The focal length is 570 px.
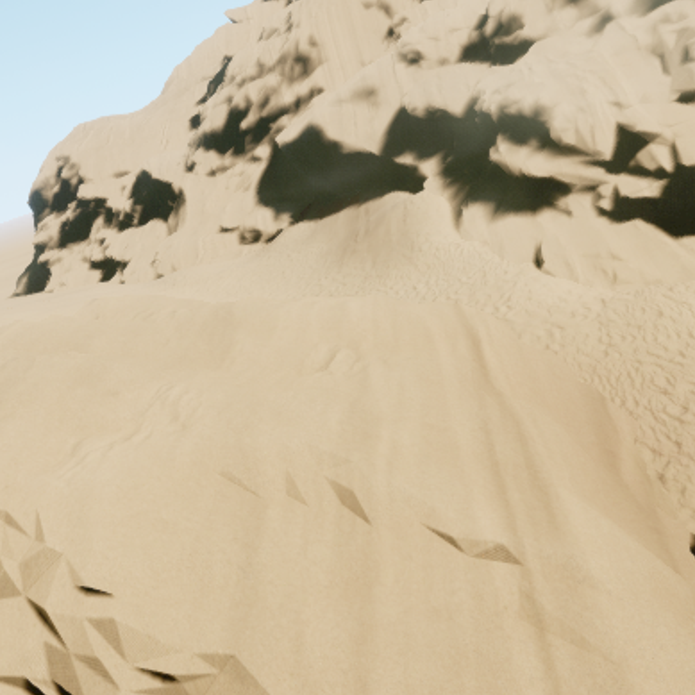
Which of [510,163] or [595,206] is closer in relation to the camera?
[595,206]

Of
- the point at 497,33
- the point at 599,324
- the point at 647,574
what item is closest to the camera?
the point at 647,574

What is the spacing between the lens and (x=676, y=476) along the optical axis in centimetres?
1155

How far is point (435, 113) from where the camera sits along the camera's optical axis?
2887 cm

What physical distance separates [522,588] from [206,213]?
41.4 metres

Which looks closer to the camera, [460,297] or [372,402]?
[372,402]

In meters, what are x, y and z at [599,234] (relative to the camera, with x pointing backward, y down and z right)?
(-19.28, -3.87, 8.37)

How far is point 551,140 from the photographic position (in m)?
21.6

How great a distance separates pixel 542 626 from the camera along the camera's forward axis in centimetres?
477

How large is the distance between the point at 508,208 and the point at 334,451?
19.3 m

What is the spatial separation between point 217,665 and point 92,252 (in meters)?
56.9

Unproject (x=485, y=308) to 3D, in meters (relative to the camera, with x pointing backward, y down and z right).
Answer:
(-18.46, -1.37, 4.33)

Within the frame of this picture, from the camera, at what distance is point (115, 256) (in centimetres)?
4918

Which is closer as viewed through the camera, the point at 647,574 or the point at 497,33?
the point at 647,574

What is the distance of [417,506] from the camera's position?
537 centimetres

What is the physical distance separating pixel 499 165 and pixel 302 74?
74.6ft

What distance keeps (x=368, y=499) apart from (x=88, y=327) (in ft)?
16.4

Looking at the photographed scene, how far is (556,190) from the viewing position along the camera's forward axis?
69.7ft

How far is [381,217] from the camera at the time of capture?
28.6 m

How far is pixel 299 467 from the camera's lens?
18.3ft

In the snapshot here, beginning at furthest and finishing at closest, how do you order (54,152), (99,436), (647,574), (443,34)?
(54,152), (443,34), (99,436), (647,574)

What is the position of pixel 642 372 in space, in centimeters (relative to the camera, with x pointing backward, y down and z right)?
(-1411, 46, 688)

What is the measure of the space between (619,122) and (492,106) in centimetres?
638
